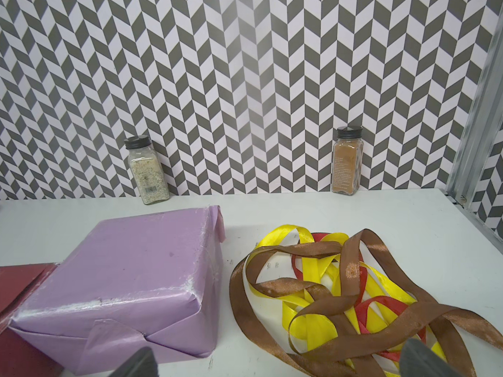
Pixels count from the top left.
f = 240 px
- Shift the hand to face the brown ribbon at x=321, y=362: how much over and up or down? A rough figure will do. Reply in plain English.
- The planar move that aligns the end effector with the brown ribbon at x=321, y=362 is 4 centimetres right and 9 centimetres down.
- how far from the lilac box at x=130, y=294 are the gripper tips right now
A rough figure will do. Reply in plain English.
- Straight-line range from the fingertips to the lilac box at x=130, y=294: 13 centimetres.
- remaining fingertip advance to the brown ribbon at x=321, y=362? A rough figure will do. Reply in plain English.
- The forward distance from the fingertips along the tool axis to the brown ribbon at x=321, y=362 is 6 centimetres.
